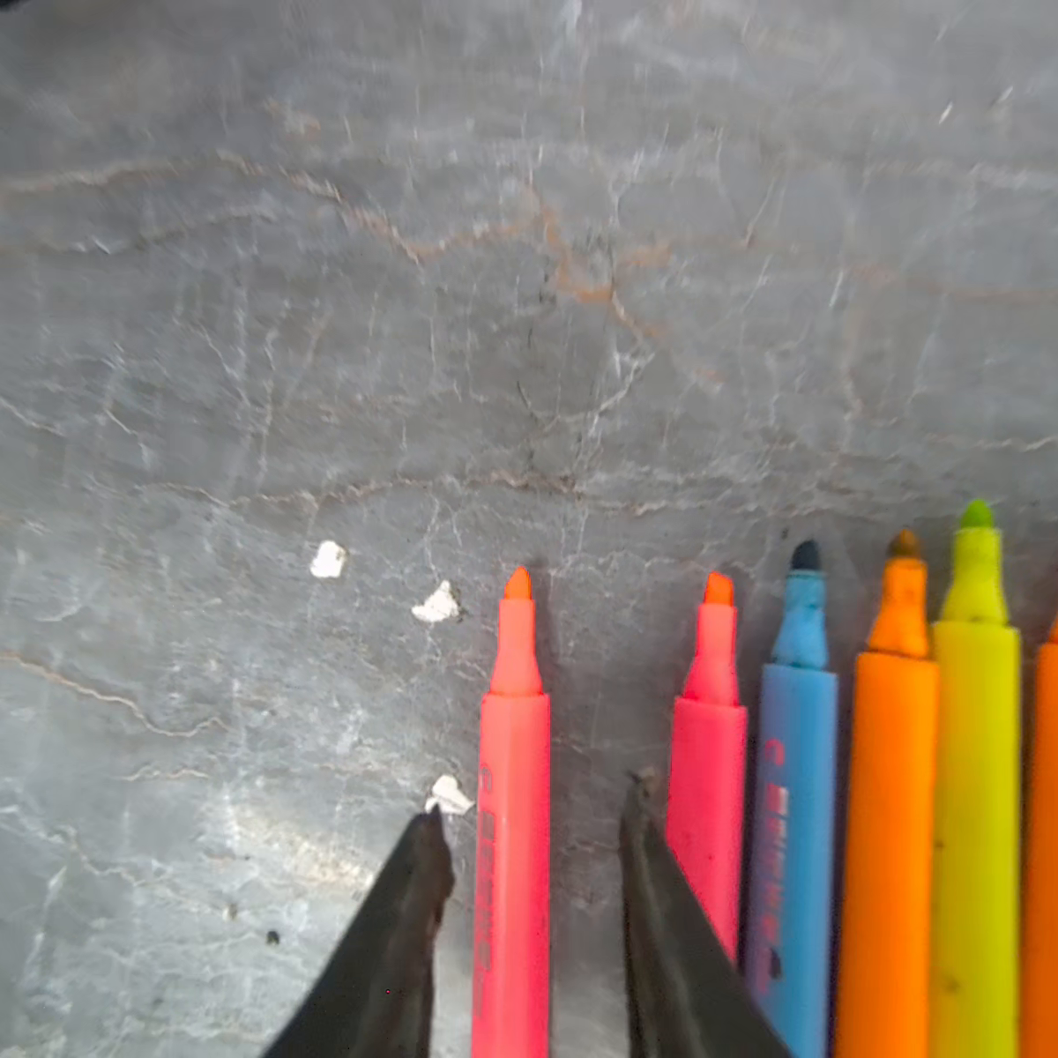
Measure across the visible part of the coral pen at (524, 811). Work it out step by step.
Physical size ≈ 1.5 cm
Edges: (478, 811), (551, 812)
Apparent size = √((551 − 478)² + (812 − 811)²) = 73 px
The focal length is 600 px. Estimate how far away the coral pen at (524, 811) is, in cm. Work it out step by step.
Depth = focal length × physical size / apparent size = 600 × 1.5 / 73 = 12.3 cm
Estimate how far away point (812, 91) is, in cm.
16.1
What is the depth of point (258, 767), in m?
0.14
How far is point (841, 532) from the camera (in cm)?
14.0
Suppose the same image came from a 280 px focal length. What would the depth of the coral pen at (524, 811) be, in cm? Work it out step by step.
Depth = focal length × physical size / apparent size = 280 × 1.5 / 73 = 5.8 cm
